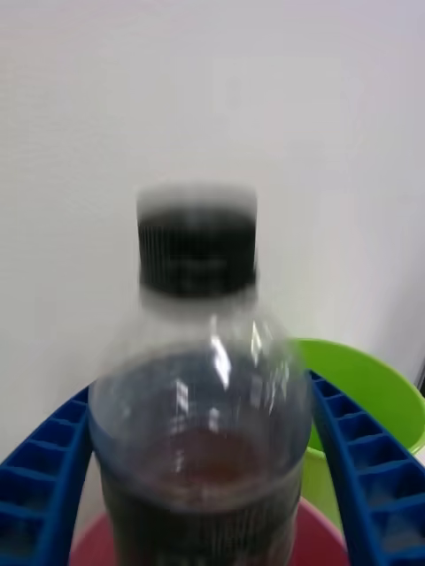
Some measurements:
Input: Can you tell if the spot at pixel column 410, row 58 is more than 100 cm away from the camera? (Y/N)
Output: N
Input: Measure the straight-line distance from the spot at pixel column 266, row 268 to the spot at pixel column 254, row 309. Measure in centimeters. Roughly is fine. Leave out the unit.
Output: 4
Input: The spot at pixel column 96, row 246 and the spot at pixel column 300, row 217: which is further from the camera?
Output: spot at pixel column 300, row 217
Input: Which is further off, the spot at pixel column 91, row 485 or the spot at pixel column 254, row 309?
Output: spot at pixel column 254, row 309
